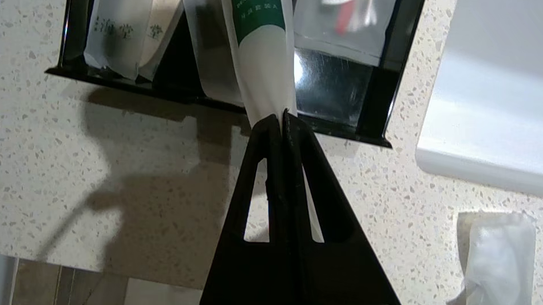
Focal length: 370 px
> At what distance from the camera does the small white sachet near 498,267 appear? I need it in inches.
The camera is separated from the small white sachet near 498,267 by 11.3 inches.
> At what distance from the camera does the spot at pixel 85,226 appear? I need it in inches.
The camera is separated from the spot at pixel 85,226 by 10.8 inches.
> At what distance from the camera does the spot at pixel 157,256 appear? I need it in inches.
The camera is separated from the spot at pixel 157,256 by 11.1 inches.
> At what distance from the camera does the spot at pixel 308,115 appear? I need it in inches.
The camera is separated from the spot at pixel 308,115 by 10.5 inches.
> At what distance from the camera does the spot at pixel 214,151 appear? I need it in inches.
The camera is separated from the spot at pixel 214,151 by 10.8 inches.
